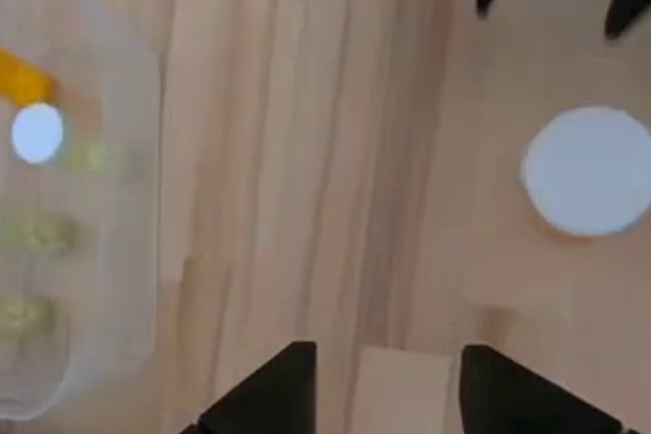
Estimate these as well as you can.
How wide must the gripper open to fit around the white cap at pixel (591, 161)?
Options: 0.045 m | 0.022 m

0.045 m

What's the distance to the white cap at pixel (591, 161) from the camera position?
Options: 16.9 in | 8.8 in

8.8 in

